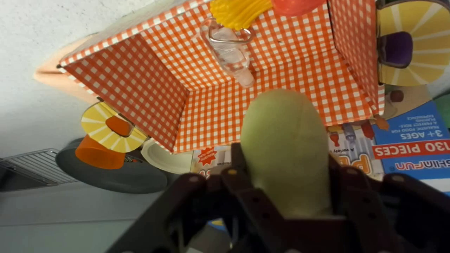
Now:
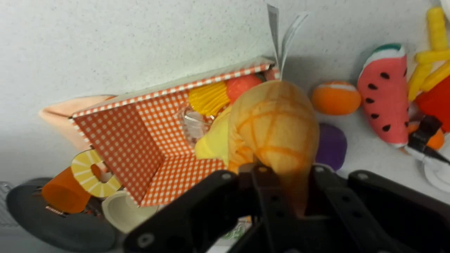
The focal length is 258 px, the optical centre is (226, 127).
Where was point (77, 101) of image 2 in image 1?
[65, 51]
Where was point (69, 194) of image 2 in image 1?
[104, 152]
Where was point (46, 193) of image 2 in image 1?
[81, 157]
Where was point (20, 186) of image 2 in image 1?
[63, 151]
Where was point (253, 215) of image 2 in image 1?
on the gripper
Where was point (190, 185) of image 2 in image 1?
[222, 120]
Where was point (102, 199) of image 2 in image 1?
[138, 149]
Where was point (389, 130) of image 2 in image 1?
out of view
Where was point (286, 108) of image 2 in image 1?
moved
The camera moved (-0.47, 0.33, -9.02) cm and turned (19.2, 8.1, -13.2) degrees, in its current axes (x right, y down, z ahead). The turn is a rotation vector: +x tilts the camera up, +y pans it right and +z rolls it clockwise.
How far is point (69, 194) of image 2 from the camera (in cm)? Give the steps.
Match in image 1: (104, 152)
Lens distortion: small
Without the rotation = (104, 152) rotated by (-19.2, -8.1, 13.2) degrees = (30, 212)
Disparity in x = 30 - 69 = -39 px
Pixels from centre = 30 - 226 = -196 px
Depth = (focal length * move right - pixels from centre * move ahead) / disparity = (258 * (-0.47) - (-196) * (-9.02)) / (-39) = (-121.26 - 1767.92) / (-39) = -1889.18 / (-39) = 48.4 cm
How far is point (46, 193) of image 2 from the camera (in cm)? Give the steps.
Match in image 1: (81, 157)
Lens distortion: small
Without the rotation = (81, 157) rotated by (-19.2, -8.1, 13.2) degrees = (-1, 212)
Disparity in x = -1 - 46 = -47 px
Pixels from centre = -1 - 226 = -227 px
Depth = (focal length * move right - pixels from centre * move ahead) / disparity = (258 * (-0.47) - (-227) * (-9.02)) / (-47) = (-121.26 - 2047.54) / (-47) = -2168.8 / (-47) = 46.1 cm
